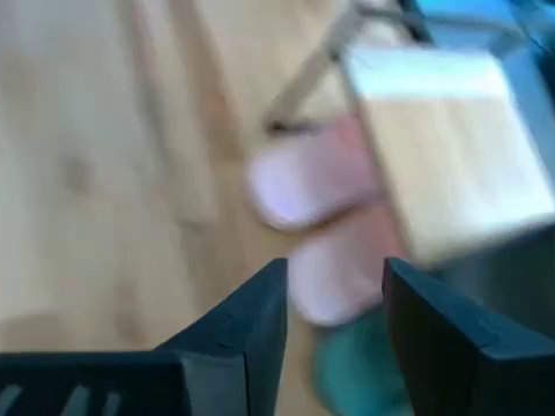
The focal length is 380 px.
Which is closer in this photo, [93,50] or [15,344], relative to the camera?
[15,344]

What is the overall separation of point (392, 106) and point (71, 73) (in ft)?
0.915

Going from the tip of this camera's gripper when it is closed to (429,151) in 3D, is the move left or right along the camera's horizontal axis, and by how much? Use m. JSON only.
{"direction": "right", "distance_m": 0.100}

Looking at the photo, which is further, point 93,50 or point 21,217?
point 93,50

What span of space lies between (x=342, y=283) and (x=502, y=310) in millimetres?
138

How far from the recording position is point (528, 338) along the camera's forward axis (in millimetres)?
60

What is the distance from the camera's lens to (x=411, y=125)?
0.282 meters

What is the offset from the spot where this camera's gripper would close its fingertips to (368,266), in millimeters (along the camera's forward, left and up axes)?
(261, -73, -39)

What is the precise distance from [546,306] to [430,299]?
0.271 m

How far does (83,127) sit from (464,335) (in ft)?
1.135

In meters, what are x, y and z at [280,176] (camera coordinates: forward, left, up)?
(0.368, -0.004, 0.031)

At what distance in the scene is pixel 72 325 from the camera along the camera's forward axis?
28.5cm

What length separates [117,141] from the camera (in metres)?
0.339

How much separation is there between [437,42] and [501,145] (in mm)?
314

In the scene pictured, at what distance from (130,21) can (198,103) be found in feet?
0.342

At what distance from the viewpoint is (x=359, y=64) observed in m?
0.278

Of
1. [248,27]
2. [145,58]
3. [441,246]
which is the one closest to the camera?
[441,246]

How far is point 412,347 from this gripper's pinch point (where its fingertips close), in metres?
0.031

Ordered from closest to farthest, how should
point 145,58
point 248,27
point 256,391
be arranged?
point 256,391 < point 145,58 < point 248,27

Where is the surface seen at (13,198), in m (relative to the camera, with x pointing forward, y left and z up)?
(0.295, 0.199, 0.007)

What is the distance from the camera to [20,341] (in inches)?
10.65

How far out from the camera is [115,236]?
1.033 ft

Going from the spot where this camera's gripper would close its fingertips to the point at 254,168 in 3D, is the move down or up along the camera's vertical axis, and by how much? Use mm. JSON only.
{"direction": "up", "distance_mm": 57}

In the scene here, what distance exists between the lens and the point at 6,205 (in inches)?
11.48

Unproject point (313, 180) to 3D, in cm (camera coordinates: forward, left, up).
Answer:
(37.9, -3.8, 2.7)

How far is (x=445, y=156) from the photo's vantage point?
0.287 m

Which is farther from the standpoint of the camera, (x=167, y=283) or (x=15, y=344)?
(x=167, y=283)
